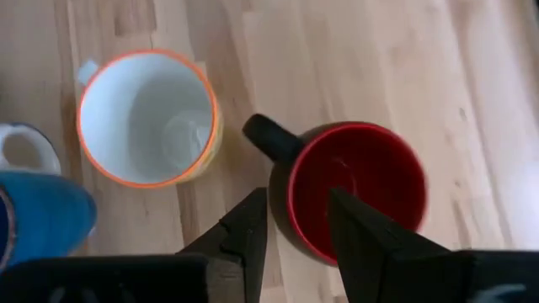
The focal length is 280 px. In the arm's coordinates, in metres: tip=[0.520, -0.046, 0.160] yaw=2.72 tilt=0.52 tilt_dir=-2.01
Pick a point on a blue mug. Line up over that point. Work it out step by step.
Blue mug: pixel (47, 206)
Going straight down, the gripper lands at: (291, 197)
Offset right in the image ~ -0.165 m
Offset up in the image ~ -0.007 m
Image right, in the arm's axes = (cos(yaw), sin(yaw)) = (cos(2.72), sin(2.72)) = (-0.912, 0.409)
Image up, in the arm's axes = (-sin(yaw), cos(yaw)) = (-0.409, -0.912)
Move = offset right * image right + offset up * image up = -0.165 * (-0.912, 0.409) + (-0.007) * (-0.409, -0.912) = (0.153, -0.061) m
New position = tip + move = (0.520, -0.046) + (0.153, -0.061) = (0.673, -0.107) m
Distance to move = sqrt(0.153**2 + (-0.061)**2) = 0.165 m
Lined up to begin with (within 0.02 m)? 0.165 >= 0.02, so no
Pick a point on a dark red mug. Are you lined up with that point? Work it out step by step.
Dark red mug: pixel (350, 156)
Going straight down, the gripper lands at: (291, 197)
Offset right in the image ~ 0.058 m
Offset up in the image ~ 0.037 m
Image right, in the arm's axes = (cos(yaw), sin(yaw)) = (cos(2.72), sin(2.72)) = (-0.912, 0.409)
Image up, in the arm's axes = (-sin(yaw), cos(yaw)) = (-0.409, -0.912)
Move = offset right * image right + offset up * image up = 0.058 * (-0.912, 0.409) + 0.037 * (-0.409, -0.912) = (-0.068, -0.010) m
New position = tip + move = (0.520, -0.046) + (-0.068, -0.010) = (0.452, -0.056) m
Distance to move = sqrt((-0.068)**2 + (-0.010)**2) = 0.069 m
Lined up (within 0.02 m)? 0.069 >= 0.02, so no
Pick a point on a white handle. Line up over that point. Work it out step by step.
White handle: pixel (88, 68)
Going straight down, the gripper lands at: (291, 197)
Offset right in the image ~ -0.136 m
Offset up in the image ~ 0.085 m
Image right, in the arm's axes = (cos(yaw), sin(yaw)) = (cos(2.72), sin(2.72)) = (-0.912, 0.409)
Image up, in the arm's axes = (-sin(yaw), cos(yaw)) = (-0.409, -0.912)
Move = offset right * image right + offset up * image up = -0.136 * (-0.912, 0.409) + 0.085 * (-0.409, -0.912) = (0.089, -0.133) m
New position = tip + move = (0.520, -0.046) + (0.089, -0.133) = (0.609, -0.179) m
Distance to move = sqrt(0.089**2 + (-0.133)**2) = 0.160 m
Lined up to begin with (within 0.02 m)? 0.160 >= 0.02, so no
